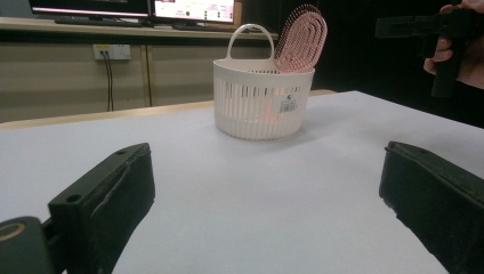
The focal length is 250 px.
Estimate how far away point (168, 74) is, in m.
1.500
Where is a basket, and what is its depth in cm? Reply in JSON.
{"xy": [260, 95], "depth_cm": 33.0}
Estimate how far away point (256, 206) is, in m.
0.240
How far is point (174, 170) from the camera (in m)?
0.283
